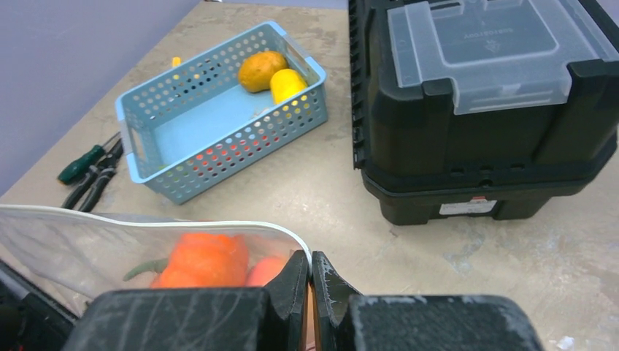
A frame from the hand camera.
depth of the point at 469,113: 22 cm
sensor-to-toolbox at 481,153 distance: 26 cm
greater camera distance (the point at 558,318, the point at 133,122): the point at 133,122
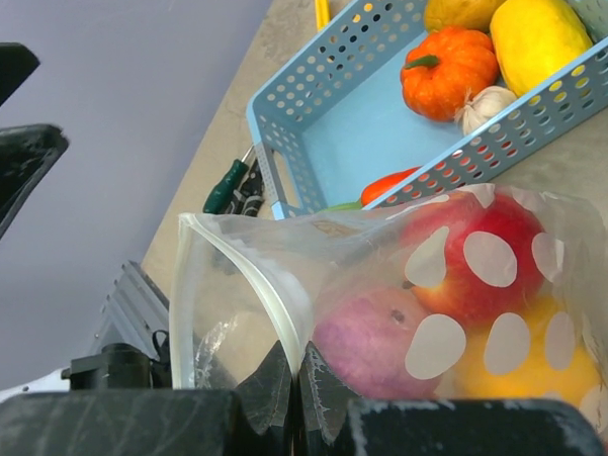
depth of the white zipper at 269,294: 12 cm
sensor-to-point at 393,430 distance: 3 cm
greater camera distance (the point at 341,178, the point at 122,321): the point at 122,321
